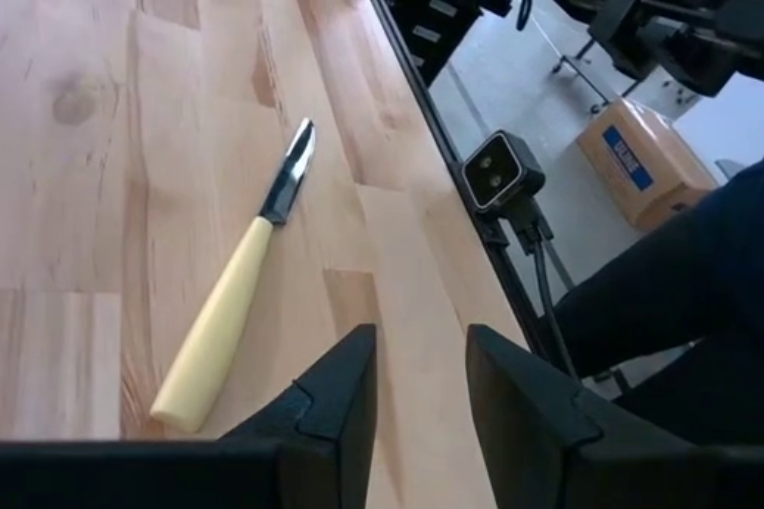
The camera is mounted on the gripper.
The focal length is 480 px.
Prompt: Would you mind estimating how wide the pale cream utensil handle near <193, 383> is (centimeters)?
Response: About 1.8 centimeters, judging by the image.

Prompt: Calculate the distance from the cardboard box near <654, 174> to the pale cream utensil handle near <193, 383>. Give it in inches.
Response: About 106.5 inches apart.

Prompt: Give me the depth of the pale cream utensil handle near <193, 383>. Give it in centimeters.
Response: Around 17.3 centimeters.

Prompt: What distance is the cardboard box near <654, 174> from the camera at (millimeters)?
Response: It's about 2403 millimeters away.

